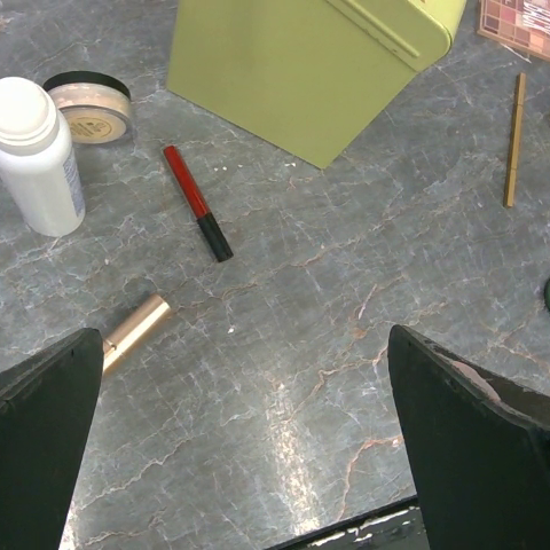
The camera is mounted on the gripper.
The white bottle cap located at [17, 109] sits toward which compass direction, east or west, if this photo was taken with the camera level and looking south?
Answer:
East.
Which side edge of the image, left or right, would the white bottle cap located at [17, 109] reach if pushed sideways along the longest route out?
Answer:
Right.
